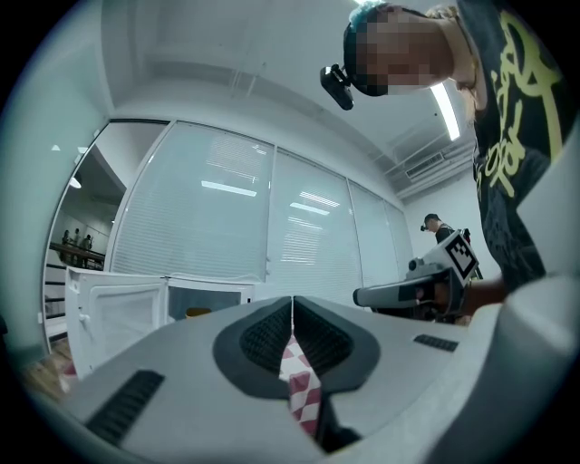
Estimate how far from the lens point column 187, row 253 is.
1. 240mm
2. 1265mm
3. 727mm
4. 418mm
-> 3
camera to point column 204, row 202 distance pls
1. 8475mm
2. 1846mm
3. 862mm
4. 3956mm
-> 3
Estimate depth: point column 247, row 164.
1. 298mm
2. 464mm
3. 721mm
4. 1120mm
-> 4
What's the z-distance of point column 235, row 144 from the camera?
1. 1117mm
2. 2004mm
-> 1
